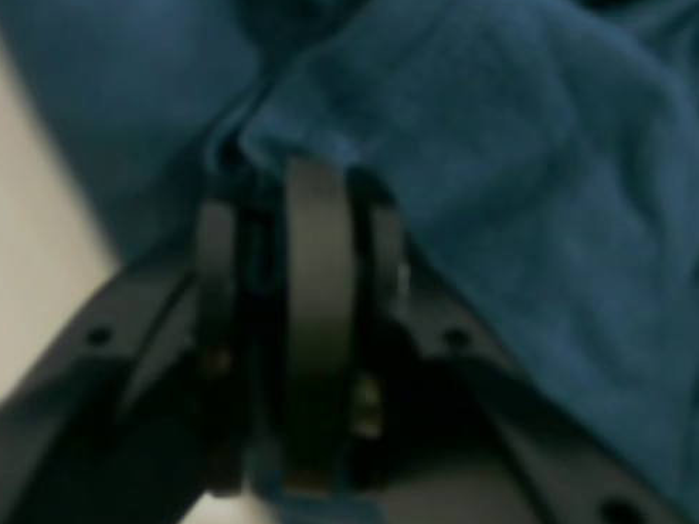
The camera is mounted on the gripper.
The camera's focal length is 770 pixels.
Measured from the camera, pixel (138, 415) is 79 mm away.
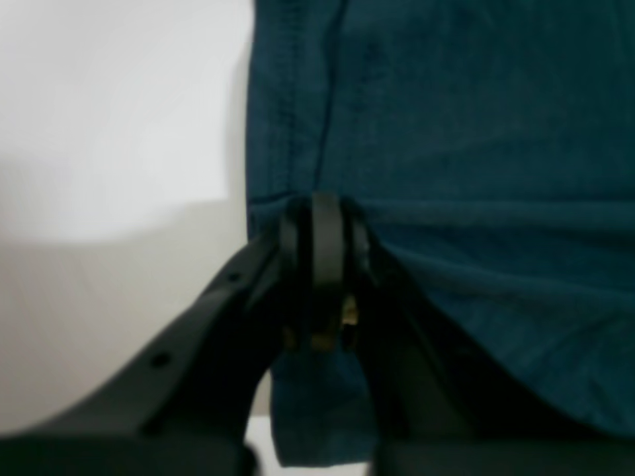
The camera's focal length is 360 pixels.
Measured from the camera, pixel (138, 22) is 125 mm away.
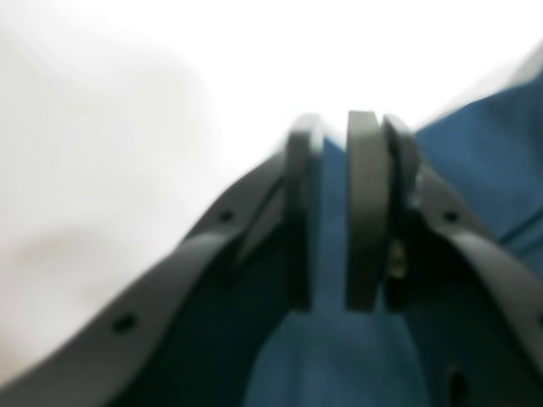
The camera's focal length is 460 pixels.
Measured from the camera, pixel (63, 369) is 59 mm away.
